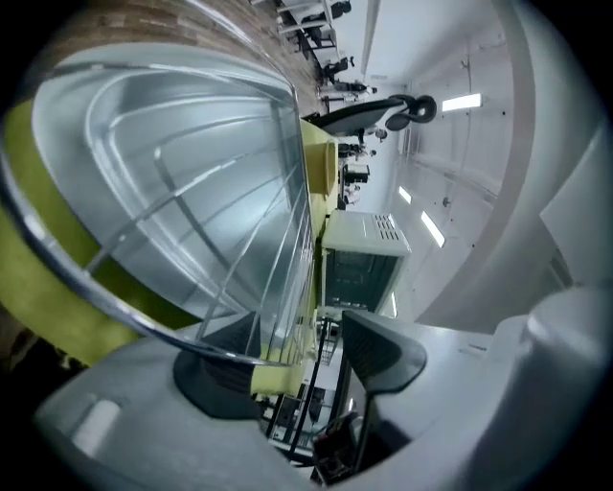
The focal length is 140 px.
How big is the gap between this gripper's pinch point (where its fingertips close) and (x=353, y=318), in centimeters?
4.1

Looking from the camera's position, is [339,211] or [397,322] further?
[339,211]

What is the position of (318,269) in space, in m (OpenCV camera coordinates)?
(0.045, 0.096, 0.500)

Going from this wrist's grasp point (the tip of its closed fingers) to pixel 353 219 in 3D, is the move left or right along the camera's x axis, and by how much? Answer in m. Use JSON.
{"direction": "right", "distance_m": 0.167}

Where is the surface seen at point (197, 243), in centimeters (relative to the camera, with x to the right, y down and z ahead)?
(-7.6, 0.0, 8.9)

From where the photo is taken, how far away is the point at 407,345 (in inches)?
1.70

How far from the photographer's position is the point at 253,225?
0.476 ft

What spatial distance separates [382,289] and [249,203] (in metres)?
0.517

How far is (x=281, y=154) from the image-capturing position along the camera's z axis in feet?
0.588

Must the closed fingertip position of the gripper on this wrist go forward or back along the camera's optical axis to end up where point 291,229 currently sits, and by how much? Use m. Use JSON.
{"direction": "forward", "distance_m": 0.133}

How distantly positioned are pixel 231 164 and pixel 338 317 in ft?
2.175

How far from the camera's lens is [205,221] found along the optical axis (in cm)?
9.3

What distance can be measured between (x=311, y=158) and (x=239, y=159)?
0.177 metres

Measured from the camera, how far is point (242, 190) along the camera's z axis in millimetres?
117

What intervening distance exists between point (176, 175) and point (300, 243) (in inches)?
9.17

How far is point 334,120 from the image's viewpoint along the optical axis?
38.2 cm

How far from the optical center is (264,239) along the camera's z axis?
172mm

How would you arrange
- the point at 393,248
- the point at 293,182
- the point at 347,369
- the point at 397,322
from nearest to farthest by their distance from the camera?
the point at 397,322
the point at 293,182
the point at 393,248
the point at 347,369

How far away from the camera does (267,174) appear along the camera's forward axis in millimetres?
159

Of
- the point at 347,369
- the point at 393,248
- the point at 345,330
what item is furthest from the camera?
the point at 347,369

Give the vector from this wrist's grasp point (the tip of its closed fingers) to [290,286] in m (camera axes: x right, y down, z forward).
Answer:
(-0.035, 0.026, 0.145)

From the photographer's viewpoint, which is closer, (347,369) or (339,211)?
(339,211)

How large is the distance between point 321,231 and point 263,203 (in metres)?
0.349

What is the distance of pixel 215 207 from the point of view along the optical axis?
0.325 ft

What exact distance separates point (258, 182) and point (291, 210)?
0.092 meters

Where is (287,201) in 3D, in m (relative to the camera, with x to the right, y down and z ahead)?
(-0.028, -0.063, 0.218)

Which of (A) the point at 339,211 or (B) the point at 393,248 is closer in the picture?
(B) the point at 393,248
